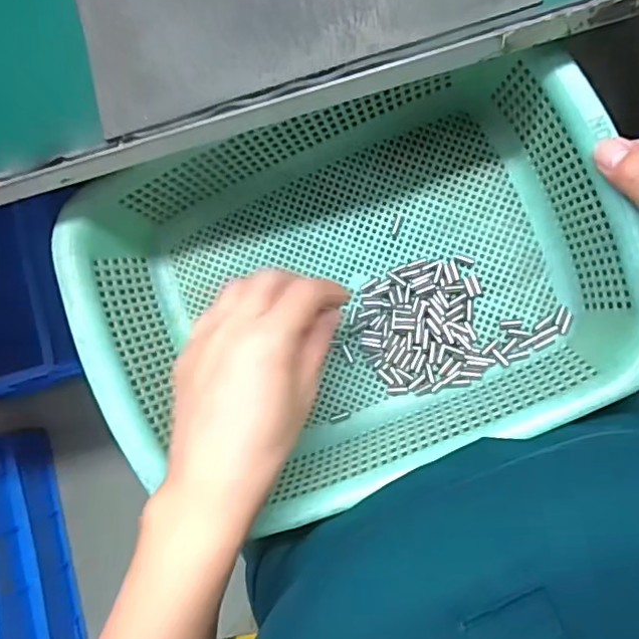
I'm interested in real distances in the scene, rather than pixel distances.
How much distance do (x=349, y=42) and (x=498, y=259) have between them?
0.556ft

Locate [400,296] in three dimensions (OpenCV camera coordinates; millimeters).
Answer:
(53, -15, 367)

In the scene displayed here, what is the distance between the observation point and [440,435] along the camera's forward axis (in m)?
0.314

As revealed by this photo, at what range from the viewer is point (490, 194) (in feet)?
1.155

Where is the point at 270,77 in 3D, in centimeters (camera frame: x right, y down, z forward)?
(-2.2, -11.0, 25.4)

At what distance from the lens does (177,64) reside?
0.862 feet

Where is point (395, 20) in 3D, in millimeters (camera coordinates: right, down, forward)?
(34, -134, 248)

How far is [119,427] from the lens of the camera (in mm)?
323

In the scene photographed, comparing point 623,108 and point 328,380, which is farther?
point 623,108

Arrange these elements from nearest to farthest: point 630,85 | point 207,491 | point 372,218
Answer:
point 207,491 → point 372,218 → point 630,85

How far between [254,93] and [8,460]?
3.031 ft

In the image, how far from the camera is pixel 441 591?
0.169m

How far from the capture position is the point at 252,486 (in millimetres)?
264

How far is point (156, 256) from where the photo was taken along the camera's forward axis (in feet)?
1.254

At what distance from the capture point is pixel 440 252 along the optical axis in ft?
1.202

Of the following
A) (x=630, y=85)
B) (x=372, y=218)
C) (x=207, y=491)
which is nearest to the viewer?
(x=207, y=491)

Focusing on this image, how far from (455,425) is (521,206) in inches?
5.65

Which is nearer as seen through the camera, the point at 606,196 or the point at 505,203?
the point at 606,196

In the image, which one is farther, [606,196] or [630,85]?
[630,85]

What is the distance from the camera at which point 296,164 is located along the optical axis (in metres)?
0.363

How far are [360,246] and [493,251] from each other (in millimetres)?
87

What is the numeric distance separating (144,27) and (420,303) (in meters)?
0.220

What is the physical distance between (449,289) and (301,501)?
6.24 inches
